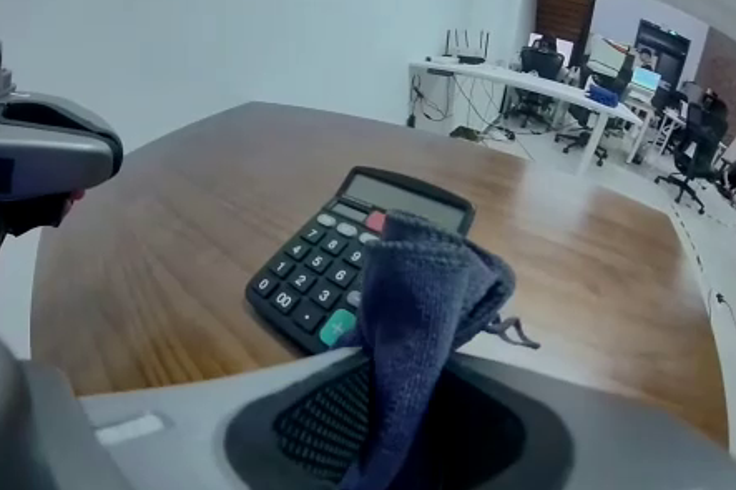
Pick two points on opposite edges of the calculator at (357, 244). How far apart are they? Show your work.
Real size ≈ 14.7 cm
Opposite edges: (268, 320), (428, 185)
Apparent size = √((428 - 268)² + (320 - 185)²) = 209 px
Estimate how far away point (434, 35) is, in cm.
132.4
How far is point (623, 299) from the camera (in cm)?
17.4
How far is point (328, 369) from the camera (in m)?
0.07
